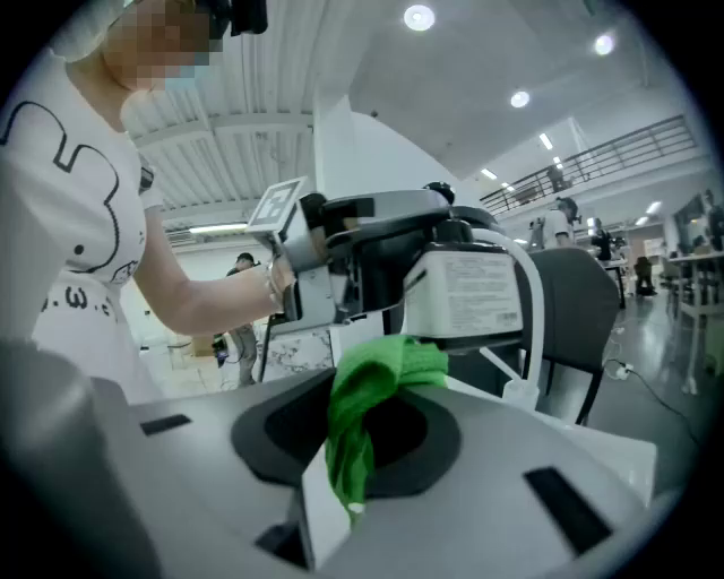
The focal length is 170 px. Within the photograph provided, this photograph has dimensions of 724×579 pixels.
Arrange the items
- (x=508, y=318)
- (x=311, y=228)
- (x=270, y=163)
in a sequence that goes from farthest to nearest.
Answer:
(x=270, y=163) > (x=311, y=228) > (x=508, y=318)

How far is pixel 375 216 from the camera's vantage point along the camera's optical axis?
123mm

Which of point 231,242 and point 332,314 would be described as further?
point 231,242

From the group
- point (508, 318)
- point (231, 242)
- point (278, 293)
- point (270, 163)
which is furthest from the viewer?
point (231, 242)

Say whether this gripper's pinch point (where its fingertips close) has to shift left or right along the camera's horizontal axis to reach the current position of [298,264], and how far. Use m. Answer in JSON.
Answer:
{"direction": "left", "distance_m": 0.037}

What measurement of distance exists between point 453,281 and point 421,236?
0.075 m

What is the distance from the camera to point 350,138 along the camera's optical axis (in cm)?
89.3

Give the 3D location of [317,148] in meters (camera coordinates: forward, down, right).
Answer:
(0.921, -0.910, -0.233)

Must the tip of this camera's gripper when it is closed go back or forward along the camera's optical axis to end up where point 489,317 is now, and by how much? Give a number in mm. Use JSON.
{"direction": "back", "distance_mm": 19}

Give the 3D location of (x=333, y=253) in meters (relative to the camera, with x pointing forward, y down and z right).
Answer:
(0.152, -0.031, -0.018)

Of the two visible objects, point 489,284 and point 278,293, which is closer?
point 489,284

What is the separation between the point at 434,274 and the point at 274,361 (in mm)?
1080

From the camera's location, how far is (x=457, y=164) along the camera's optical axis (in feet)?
14.284

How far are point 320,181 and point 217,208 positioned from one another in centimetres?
287.5

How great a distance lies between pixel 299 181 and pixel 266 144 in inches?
92.06

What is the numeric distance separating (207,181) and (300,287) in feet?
10.455

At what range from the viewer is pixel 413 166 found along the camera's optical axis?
2214 millimetres

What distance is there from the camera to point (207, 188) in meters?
1.999

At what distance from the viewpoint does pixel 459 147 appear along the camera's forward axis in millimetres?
3900

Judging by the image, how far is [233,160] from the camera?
1.645 meters

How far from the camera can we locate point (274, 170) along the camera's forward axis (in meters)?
2.018

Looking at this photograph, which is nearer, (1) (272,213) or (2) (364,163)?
(1) (272,213)

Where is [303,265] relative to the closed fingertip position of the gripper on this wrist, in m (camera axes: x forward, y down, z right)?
(0.028, -0.072, -0.033)

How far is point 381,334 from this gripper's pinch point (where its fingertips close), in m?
0.798

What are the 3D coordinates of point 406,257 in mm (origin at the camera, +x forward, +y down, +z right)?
(162, -30, 52)

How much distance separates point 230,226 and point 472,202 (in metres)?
4.571

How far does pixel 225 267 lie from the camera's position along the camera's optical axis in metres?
3.236
